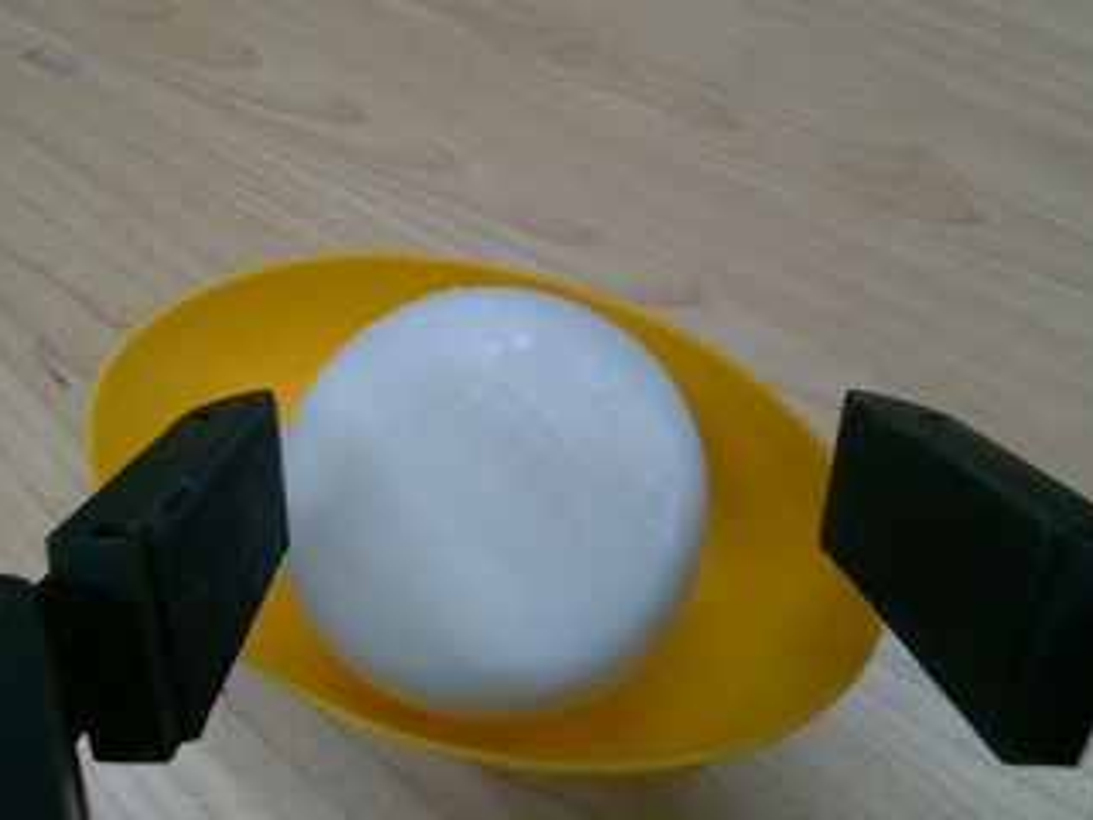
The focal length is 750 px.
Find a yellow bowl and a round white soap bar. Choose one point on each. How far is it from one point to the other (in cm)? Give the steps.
Yellow bowl: pixel (763, 654), depth ≈ 11.1 cm
Round white soap bar: pixel (496, 462), depth ≈ 10.3 cm
Gap across the image ≈ 5.0 cm
Depth gap = 11.1 − 10.3 = 0.8 cm
Straight-line distance = √(gap across the image² + depth gap²) = √(5.0² + 0.8²) = 5.1 cm
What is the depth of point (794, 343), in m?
0.182
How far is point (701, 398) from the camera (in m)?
0.124
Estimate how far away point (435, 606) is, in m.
0.098
